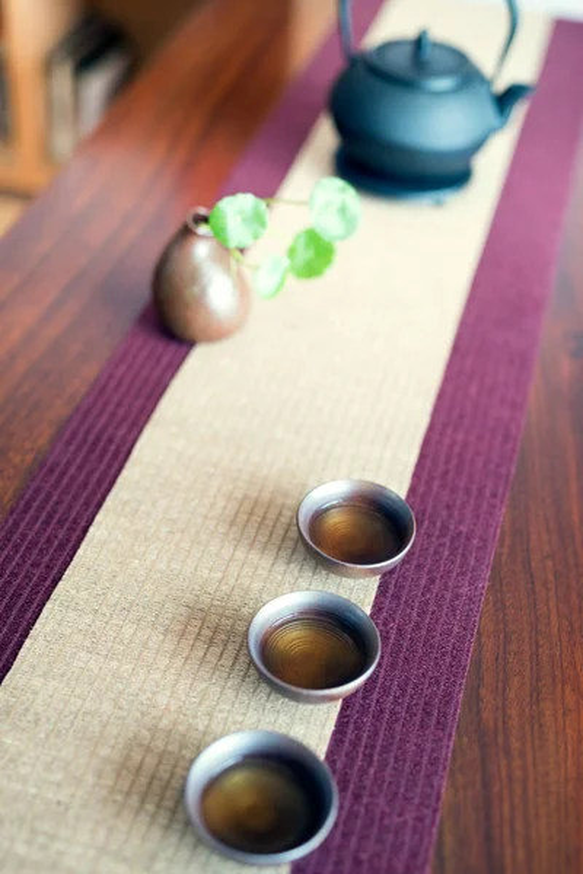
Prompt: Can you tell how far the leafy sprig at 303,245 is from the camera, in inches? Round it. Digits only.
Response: 39

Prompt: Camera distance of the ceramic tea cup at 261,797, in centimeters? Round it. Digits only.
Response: 79

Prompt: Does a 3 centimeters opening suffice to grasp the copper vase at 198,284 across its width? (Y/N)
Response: N

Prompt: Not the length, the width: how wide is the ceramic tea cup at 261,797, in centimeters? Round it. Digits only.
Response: 7

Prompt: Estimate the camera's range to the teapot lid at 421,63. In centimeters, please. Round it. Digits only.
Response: 118

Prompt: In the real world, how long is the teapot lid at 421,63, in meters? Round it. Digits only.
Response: 0.08

